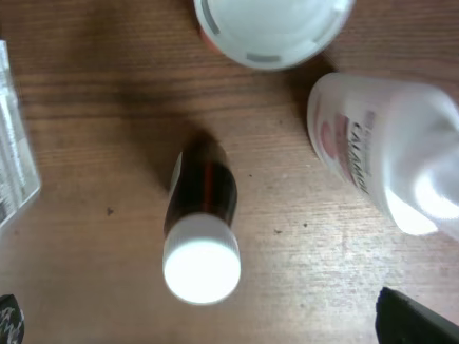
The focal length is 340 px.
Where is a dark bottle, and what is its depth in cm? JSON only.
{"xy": [203, 269], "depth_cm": 12.5}
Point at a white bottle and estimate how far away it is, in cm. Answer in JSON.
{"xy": [442, 179], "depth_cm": 10.7}
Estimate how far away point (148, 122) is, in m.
0.217
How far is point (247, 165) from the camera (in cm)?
22.6
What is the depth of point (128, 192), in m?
0.235
